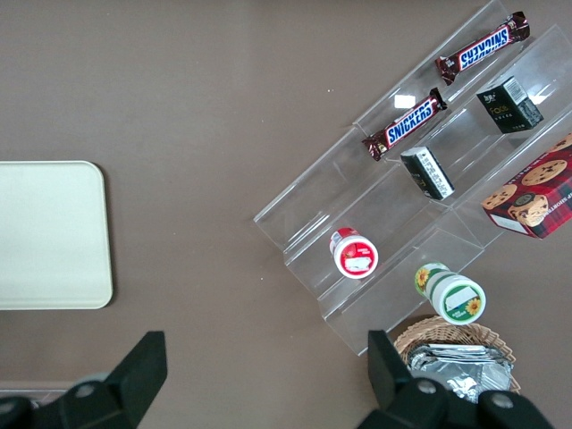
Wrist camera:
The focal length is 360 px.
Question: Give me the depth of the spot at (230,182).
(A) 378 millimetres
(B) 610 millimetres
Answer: (B)

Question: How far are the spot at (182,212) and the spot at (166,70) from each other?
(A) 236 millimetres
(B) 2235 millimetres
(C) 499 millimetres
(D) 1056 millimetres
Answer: (A)

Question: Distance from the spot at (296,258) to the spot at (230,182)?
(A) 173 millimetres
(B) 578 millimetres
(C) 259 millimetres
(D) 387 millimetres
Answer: (A)

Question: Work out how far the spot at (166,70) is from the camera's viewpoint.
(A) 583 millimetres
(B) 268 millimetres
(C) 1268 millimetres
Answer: (A)

